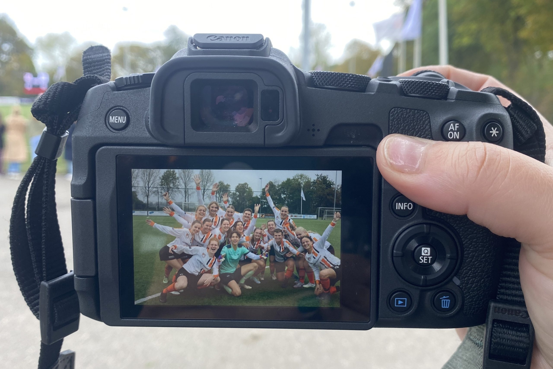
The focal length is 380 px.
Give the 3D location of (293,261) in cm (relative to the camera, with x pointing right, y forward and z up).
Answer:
(3, 68, -14)

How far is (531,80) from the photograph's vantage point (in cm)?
784

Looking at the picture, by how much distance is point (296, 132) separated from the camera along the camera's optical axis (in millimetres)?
641

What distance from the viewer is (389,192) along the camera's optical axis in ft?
2.25

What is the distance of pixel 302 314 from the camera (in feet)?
2.32

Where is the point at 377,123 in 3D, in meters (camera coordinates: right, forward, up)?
(0.18, 0.67, 0.11)

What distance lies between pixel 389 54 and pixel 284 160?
1.72m

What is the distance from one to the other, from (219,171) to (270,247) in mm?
164

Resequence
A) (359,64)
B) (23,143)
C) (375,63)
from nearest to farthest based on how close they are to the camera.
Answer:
(23,143) < (375,63) < (359,64)

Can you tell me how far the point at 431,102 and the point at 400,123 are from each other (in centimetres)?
6

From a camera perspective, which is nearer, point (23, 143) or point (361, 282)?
point (361, 282)

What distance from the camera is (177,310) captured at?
2.32ft

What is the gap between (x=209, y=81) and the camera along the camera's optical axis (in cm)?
64

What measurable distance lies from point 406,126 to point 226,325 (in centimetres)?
49

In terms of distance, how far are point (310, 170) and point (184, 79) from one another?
264mm

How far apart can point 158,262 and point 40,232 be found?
0.25 m

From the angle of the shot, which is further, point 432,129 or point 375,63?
point 375,63

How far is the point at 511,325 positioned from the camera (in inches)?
26.8

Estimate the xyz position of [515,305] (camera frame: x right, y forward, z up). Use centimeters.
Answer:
(43, 68, -22)

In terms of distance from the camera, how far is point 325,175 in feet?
2.20

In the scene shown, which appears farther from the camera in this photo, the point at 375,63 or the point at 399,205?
the point at 375,63

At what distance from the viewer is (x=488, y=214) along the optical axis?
2.08ft

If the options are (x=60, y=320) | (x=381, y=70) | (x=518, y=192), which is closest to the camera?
(x=518, y=192)
